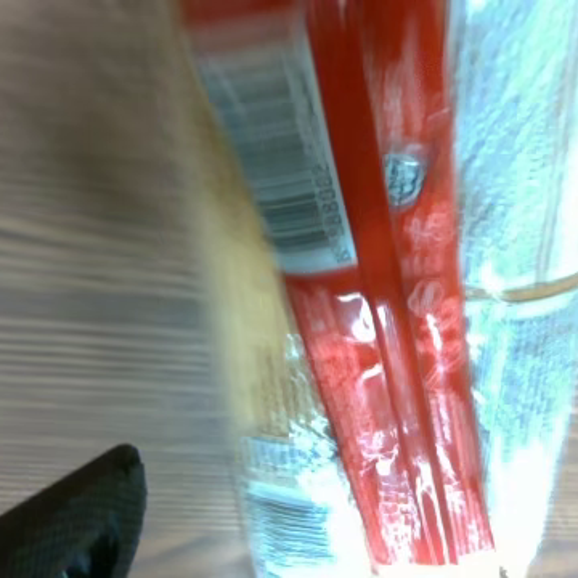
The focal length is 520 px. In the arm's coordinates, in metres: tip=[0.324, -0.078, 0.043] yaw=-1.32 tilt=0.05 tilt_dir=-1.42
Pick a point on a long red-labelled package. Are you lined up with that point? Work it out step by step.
Long red-labelled package: at (321, 69)
Where the gripper would land: (357, 439)
Gap right in the image ≈ -0.005 m
Gap up in the image ≈ 0.068 m
Image right, in the arm's axes = (cos(yaw), sin(yaw)) = (cos(-1.32), sin(-1.32)) = (0.248, -0.969)
Image up, in the arm's axes = (-sin(yaw), cos(yaw)) = (0.969, 0.248)
Move = gap right × image right + gap up × image up = -0.005 × (0.248, -0.969) + 0.068 × (0.969, 0.248) = (0.065, 0.022) m
Goal = tip + move = (0.324, -0.078) + (0.065, 0.022) = (0.389, -0.056) m
Length of the move = √(0.065² + 0.022²) = 0.069 m
Lined up (within 0.02 m)? 0.069 ≥ 0.02, so no
